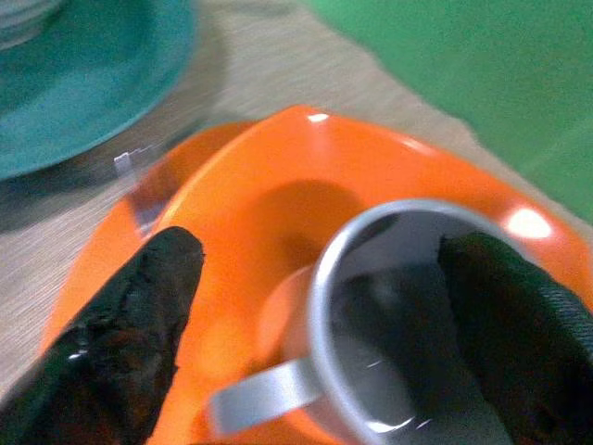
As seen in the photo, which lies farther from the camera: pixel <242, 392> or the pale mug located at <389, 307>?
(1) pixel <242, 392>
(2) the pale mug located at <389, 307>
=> 2
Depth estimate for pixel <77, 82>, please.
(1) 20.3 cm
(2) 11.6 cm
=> 1
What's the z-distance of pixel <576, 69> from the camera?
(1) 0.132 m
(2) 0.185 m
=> 2
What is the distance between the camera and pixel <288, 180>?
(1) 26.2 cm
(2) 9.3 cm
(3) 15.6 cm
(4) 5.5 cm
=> 3
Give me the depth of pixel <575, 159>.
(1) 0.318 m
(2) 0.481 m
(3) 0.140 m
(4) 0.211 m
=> 4
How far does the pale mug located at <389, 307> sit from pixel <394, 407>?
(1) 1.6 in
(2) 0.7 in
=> 1
